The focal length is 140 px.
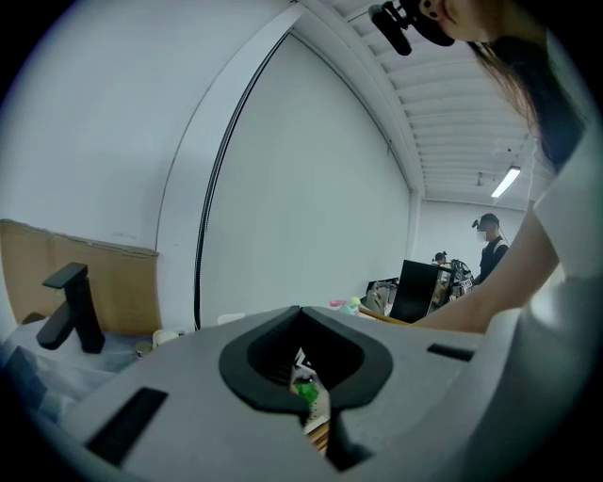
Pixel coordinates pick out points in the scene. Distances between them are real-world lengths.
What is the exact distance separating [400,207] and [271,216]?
2.596m

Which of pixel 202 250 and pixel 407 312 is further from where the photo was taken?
pixel 407 312

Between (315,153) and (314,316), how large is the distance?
890mm

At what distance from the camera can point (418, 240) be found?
3.294 m

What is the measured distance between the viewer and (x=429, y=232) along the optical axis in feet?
10.452

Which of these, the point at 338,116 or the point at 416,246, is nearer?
the point at 338,116

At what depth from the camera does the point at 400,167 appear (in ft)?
7.063

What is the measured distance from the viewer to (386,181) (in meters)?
1.648

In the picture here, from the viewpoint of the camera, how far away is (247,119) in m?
0.497

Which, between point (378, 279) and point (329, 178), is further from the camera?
point (378, 279)

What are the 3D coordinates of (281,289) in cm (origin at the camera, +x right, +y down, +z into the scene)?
(-10.7, 28.1, 74.3)

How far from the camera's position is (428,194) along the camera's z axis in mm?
3250

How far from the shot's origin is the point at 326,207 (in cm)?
90.0

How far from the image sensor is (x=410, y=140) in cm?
170.1

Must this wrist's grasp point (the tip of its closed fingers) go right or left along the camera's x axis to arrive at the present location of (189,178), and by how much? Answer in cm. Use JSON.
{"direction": "left", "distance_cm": 26.6}

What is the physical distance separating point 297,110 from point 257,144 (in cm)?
36.9

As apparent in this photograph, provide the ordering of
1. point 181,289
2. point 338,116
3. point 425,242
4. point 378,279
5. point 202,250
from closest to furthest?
point 181,289
point 202,250
point 338,116
point 378,279
point 425,242

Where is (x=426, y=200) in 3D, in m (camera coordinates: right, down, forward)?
(3.699, -1.125, 3.319)

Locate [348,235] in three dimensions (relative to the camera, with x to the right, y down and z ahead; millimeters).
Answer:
(382, -18, 1118)

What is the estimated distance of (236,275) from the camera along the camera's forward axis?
57.1 cm

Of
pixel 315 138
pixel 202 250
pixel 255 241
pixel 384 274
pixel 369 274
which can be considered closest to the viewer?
pixel 202 250

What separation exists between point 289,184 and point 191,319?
67.5 cm

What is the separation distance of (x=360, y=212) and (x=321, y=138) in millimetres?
704

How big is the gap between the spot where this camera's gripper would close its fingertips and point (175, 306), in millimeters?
376

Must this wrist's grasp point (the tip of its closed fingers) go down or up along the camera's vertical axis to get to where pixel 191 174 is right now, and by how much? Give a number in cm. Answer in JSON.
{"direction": "up", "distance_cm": 20.2}

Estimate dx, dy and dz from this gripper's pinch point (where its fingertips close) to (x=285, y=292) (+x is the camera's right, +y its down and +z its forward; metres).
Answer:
(-0.092, 0.253, 0.657)

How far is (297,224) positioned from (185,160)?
575mm
